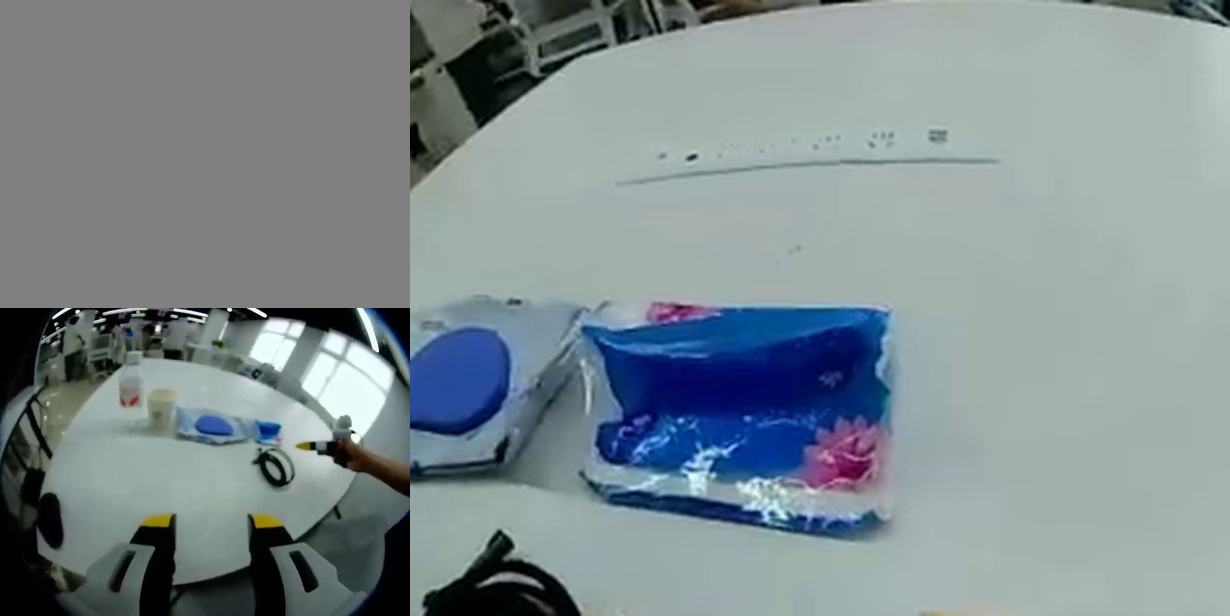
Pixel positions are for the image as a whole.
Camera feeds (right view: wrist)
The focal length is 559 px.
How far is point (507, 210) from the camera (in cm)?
46.1
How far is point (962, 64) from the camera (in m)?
0.455
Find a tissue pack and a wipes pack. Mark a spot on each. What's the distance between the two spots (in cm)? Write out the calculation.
Tissue pack: pixel (750, 411), depth ≈ 22.0 cm
Wipes pack: pixel (453, 382), depth ≈ 28.5 cm
Gap across the image ≈ 17.3 cm
Depth gap = 28.5 − 22.0 = 6.5 cm
Distance = √(gap across the image² + depth gap²) = √(17.3² + 6.5²) = 18.5 cm
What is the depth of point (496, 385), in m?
0.274
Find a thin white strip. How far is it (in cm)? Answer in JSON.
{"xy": [808, 159], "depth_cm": 37.2}
